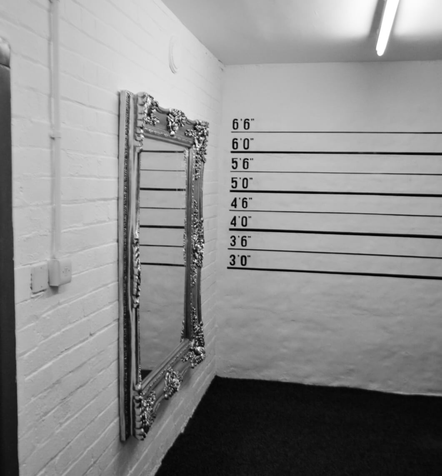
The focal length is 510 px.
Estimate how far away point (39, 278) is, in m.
1.754
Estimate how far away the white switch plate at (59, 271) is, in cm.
184.2
